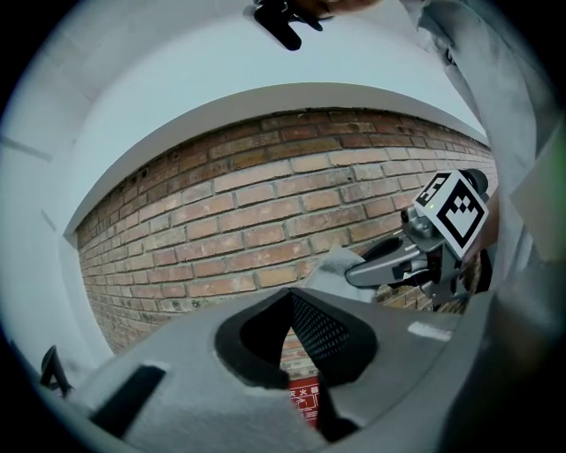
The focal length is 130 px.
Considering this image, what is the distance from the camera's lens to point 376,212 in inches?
14.47

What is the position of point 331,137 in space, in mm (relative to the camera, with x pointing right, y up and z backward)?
(146, 285, -378)

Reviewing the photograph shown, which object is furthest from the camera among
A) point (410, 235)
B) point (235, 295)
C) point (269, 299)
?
point (235, 295)

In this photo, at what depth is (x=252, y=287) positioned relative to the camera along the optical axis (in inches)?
13.94

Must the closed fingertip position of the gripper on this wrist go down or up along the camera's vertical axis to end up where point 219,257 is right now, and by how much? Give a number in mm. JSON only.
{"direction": "down", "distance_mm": 41}

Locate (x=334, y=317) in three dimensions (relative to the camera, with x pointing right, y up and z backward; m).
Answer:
(0.026, -0.050, -0.062)

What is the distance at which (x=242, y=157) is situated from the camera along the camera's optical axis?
1.225ft

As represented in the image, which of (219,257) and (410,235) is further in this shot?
(219,257)

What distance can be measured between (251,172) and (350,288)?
1.220 ft

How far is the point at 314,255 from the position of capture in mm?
362

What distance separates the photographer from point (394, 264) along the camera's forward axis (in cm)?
12.6

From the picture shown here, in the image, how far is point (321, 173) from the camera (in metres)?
0.373

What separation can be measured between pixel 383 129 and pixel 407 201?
0.290m

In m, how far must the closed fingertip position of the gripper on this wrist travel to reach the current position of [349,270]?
0.099

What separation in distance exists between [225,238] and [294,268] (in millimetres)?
211

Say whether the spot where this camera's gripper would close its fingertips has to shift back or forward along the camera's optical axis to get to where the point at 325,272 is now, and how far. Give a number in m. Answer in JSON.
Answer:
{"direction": "forward", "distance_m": 0.070}

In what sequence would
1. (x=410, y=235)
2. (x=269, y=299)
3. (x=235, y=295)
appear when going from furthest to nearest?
(x=235, y=295), (x=410, y=235), (x=269, y=299)

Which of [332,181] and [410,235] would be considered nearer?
[410,235]

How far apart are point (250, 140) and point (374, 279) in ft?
1.532

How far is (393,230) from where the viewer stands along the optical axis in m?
0.366

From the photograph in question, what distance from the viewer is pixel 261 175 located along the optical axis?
1.218ft

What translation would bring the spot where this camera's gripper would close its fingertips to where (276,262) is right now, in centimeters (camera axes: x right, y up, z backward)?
(-3.5, -5.0, -24.9)

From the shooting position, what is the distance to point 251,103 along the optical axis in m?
0.280

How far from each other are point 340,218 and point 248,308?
1.154 feet

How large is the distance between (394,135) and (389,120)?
0.079 m

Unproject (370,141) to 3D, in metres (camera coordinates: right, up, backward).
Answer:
(0.295, 0.295, -0.379)

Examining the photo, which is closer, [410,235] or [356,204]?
[410,235]
